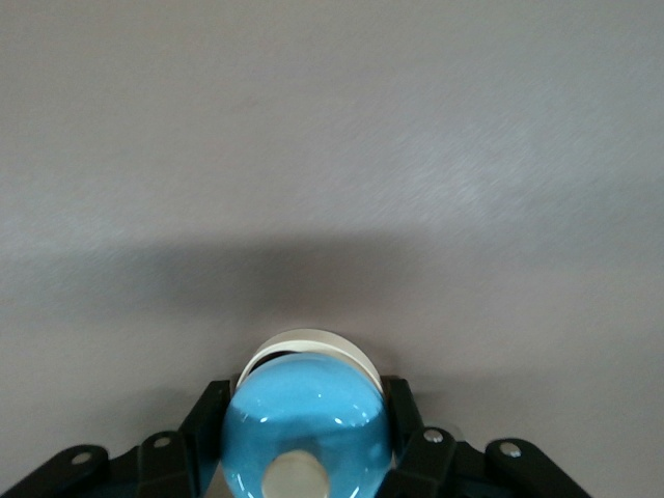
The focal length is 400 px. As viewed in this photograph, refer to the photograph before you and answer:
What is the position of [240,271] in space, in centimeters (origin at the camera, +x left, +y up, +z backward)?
(3.6, -0.8, -15.6)

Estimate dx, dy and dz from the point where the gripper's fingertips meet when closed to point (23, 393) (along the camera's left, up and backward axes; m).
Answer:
(0.117, 0.001, 0.000)

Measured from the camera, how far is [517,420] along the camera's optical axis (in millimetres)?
152

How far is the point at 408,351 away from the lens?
0.153 meters

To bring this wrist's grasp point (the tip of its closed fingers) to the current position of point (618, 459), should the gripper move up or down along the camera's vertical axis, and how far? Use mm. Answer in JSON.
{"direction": "down", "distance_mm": 19}

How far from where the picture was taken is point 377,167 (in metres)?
0.150

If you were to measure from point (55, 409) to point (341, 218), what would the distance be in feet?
0.463

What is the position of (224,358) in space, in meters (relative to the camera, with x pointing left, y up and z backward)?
(0.043, -0.042, -0.158)

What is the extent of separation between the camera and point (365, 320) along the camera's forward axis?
15.3 cm

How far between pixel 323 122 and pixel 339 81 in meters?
0.016

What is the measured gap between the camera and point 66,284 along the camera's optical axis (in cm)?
16.0

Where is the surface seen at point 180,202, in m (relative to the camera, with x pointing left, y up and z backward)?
(0.060, 0.019, -0.156)

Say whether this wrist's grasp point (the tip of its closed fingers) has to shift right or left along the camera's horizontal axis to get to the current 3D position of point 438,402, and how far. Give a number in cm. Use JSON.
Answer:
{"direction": "right", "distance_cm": 5.1}

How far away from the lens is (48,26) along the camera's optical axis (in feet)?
0.508

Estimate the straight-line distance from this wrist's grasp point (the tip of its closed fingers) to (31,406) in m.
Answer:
0.114

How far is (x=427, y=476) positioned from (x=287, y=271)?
8.7 centimetres

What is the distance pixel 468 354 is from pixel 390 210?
0.062 metres

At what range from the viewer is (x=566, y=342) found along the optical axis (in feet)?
0.490

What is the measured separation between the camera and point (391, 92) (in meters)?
0.148

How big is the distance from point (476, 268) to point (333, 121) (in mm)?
77

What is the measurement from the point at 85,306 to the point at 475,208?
158mm

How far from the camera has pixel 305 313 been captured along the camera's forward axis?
0.508ft
